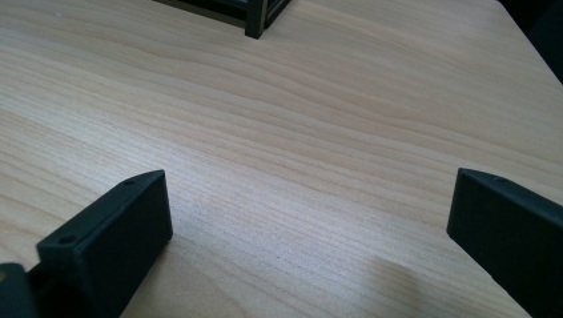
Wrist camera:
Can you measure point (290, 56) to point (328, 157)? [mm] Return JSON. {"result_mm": 110}
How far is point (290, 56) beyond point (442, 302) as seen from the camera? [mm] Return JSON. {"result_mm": 114}
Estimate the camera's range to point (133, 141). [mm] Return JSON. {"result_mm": 150}
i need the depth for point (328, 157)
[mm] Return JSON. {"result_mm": 165}
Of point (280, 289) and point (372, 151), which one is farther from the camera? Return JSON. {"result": "point (372, 151)"}
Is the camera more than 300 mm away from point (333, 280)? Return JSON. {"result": false}
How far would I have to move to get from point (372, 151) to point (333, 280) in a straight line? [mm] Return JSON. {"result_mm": 85}
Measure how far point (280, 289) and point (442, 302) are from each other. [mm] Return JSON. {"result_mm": 69}
